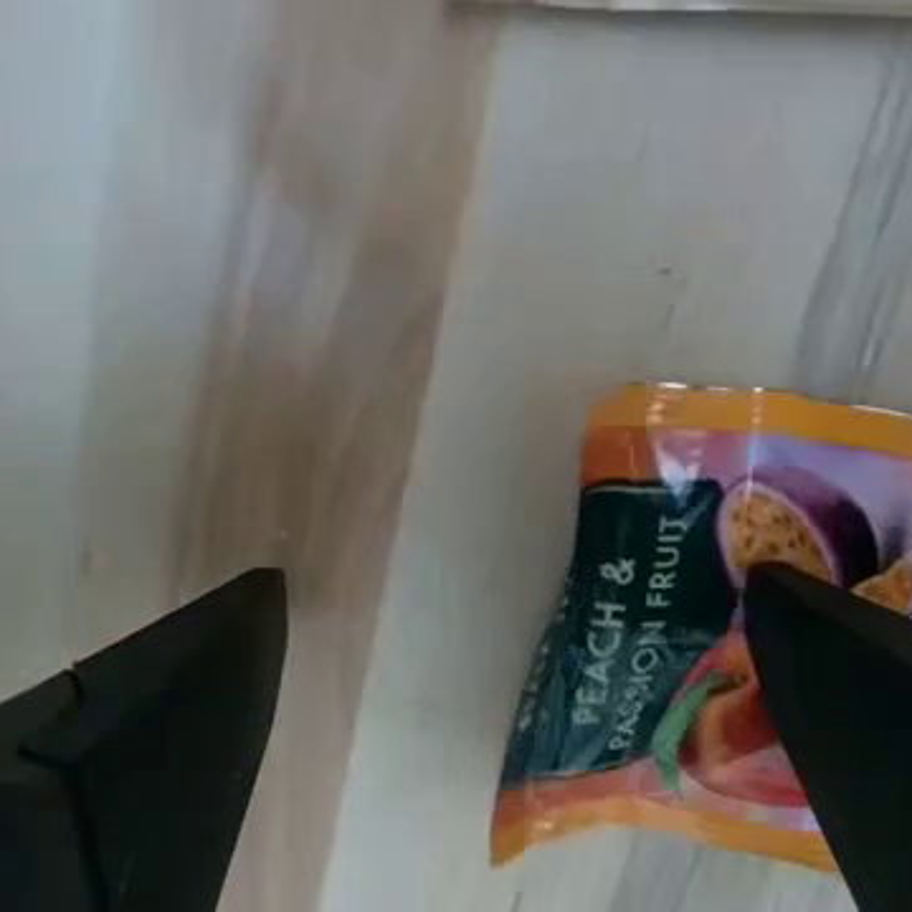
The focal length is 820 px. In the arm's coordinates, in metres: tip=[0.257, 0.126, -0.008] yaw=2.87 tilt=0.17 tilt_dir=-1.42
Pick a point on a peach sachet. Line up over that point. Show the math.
Peach sachet: pixel (647, 629)
Where the gripper would land: (524, 607)
Gap right in the picture ~ 0.016 m
Gap up in the picture ~ -0.002 m
Picture right, in the arm's axes = (cos(yaw), sin(yaw)) = (cos(2.87), sin(2.87)) = (-0.963, 0.268)
Picture up, in the arm's axes = (-sin(yaw), cos(yaw)) = (-0.268, -0.963)
Move = gap right * picture right + gap up * picture up = 0.016 * (-0.963, 0.268) + (-0.002) * (-0.268, -0.963) = (-0.015, 0.006) m
Target = tip + move = (0.257, 0.126) + (-0.015, 0.006) = (0.242, 0.132) m
Length of the move = sqrt((-0.015)**2 + 0.006**2) = 0.016 m
Lined up before the move (within 0.02 m)? 0.016 < 0.02, so yes
